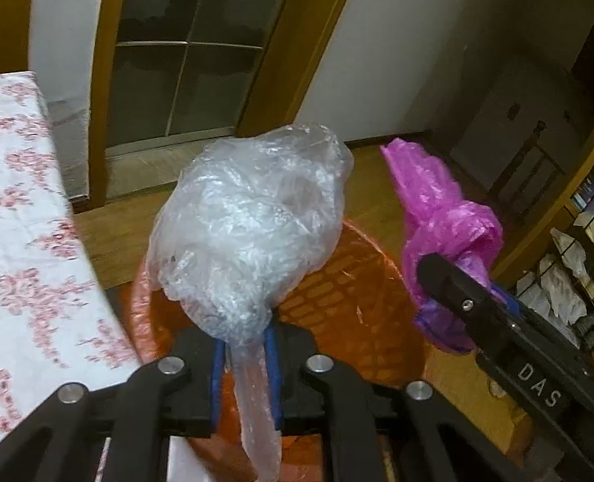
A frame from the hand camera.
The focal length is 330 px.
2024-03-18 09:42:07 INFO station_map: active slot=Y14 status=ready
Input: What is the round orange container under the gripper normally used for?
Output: Holding trash
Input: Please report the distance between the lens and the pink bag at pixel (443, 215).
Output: About 16.6 cm
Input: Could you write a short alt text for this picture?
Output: Black gripper jaws hold crumpled clear and pink plastic over an orange bin beside a floral cloth.
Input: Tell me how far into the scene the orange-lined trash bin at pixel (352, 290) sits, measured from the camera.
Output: About 39.5 cm
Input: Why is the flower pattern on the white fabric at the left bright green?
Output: The flower pattern isn't green; it's a reddish pink.
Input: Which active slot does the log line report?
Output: The log line reports the active slot as Y14.
